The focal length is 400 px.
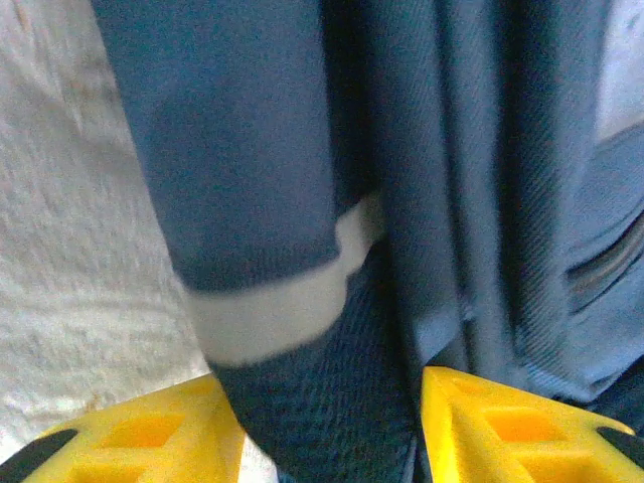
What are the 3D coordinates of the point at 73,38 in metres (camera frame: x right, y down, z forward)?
(-0.045, -0.036, 0.070)

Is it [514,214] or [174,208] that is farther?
[514,214]

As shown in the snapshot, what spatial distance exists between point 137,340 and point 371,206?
6.2 centimetres

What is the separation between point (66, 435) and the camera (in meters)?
0.06

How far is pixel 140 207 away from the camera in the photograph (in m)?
0.09

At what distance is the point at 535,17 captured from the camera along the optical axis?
0.271ft

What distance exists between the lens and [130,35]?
52mm

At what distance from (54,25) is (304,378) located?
0.250 ft

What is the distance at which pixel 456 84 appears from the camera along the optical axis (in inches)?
3.05

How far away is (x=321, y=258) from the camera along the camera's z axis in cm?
6.7

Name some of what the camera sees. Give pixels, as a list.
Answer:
- white band (303, 333)

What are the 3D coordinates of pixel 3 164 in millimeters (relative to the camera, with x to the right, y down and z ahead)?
(-59, -14, 71)

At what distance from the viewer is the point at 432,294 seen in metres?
0.09

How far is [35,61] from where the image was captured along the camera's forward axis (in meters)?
0.07

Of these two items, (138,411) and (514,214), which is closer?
(138,411)

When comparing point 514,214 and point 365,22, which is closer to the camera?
point 365,22

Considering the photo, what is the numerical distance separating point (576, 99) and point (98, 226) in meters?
0.11
